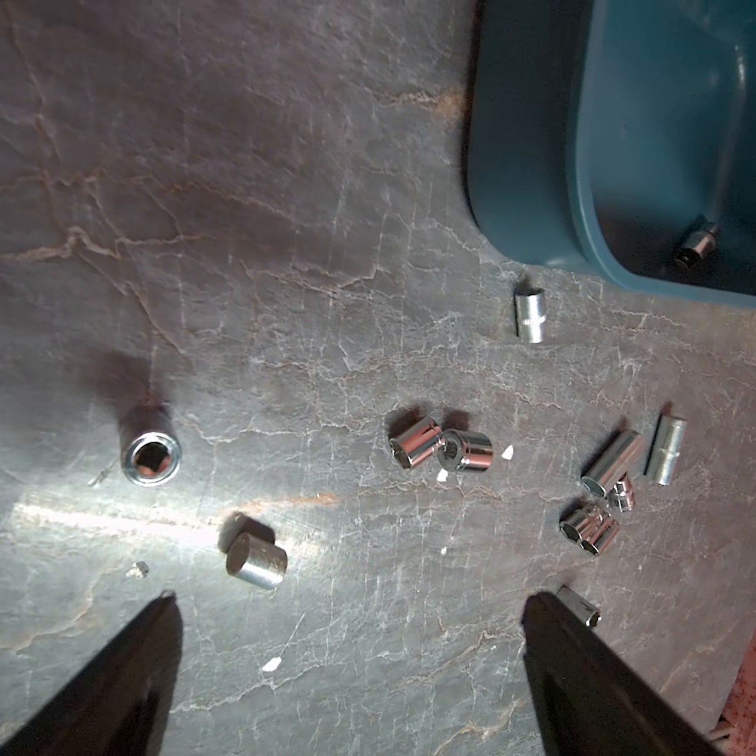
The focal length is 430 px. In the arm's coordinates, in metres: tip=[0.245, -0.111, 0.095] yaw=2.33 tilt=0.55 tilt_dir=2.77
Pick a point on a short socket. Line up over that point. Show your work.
Short socket: pixel (256, 561)
Where the gripper would land: (245, 463)
Offset right in the picture ~ -0.002 m
Offset up in the picture ~ -0.031 m
Picture right, in the arm's axes = (cos(yaw), sin(yaw)) = (cos(2.33), sin(2.33)) = (-0.688, 0.725)
Picture up, in the arm's axes = (-sin(yaw), cos(yaw)) = (-0.725, -0.688)
Move = offset right * picture right + offset up * picture up = -0.002 * (-0.688, 0.725) + (-0.031) * (-0.725, -0.688) = (0.024, 0.020) m
Target = tip + move = (0.245, -0.111) + (0.024, 0.020) = (0.269, -0.091) m
Distance to move = sqrt(0.024**2 + 0.020**2) = 0.031 m
Already lined up (within 0.02 m)? 0.031 >= 0.02, so no
